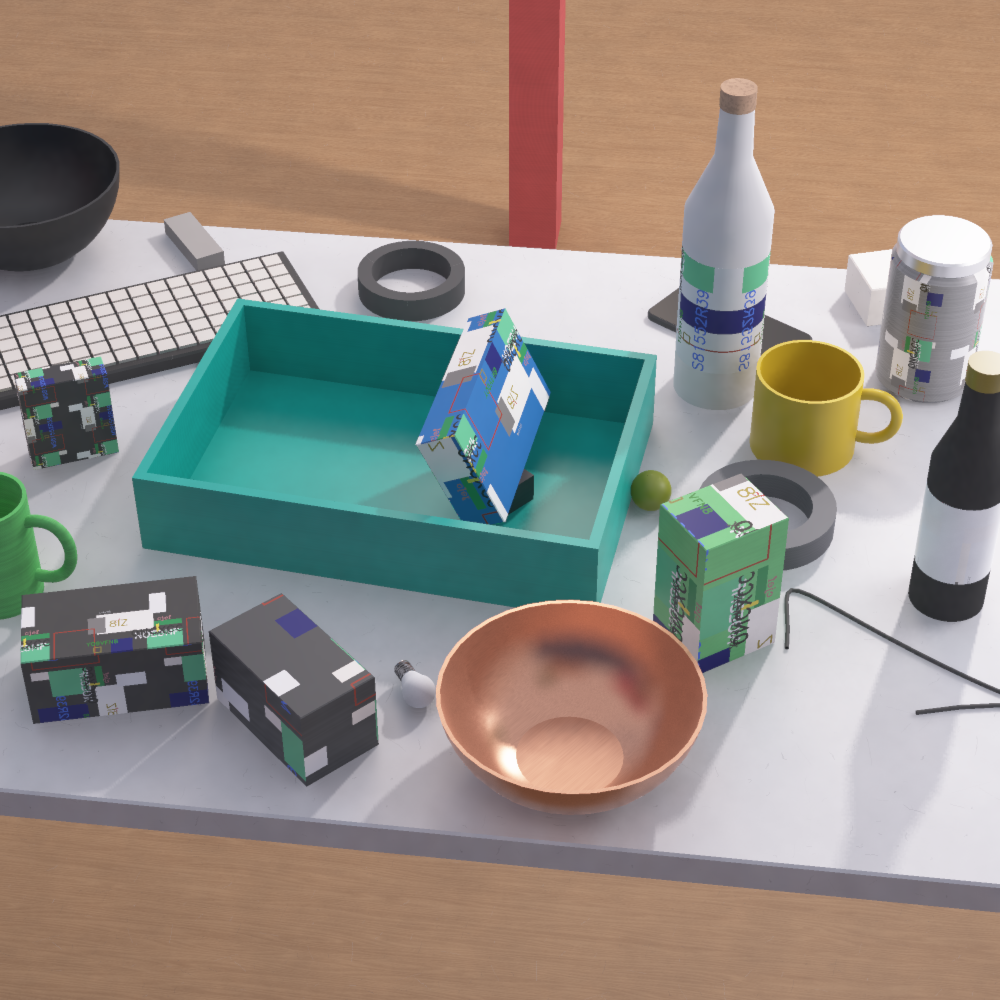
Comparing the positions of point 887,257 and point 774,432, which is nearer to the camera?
point 774,432

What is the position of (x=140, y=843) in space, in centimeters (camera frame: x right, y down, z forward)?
(-40.3, 38.5, 231.6)

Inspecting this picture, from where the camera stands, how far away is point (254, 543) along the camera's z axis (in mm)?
1667

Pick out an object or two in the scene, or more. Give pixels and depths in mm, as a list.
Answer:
- bulb (414, 685): 1545 mm
- ball (650, 490): 1712 mm

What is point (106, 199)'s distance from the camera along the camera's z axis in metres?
1.97

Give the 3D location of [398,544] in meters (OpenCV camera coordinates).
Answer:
(-0.080, 0.035, 1.631)

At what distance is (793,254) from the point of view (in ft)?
10.60

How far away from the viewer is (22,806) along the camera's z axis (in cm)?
150.6

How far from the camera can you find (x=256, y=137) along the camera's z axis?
351.2cm

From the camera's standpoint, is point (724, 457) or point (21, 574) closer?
point (21, 574)

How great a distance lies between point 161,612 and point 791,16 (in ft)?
8.62

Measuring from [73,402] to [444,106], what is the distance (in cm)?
195.6

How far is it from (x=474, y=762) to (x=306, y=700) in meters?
0.13

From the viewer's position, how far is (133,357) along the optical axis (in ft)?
6.16

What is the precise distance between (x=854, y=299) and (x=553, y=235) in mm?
1299

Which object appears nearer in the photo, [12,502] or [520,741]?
[520,741]

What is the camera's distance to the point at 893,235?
327.2cm

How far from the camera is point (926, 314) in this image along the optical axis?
1784 mm
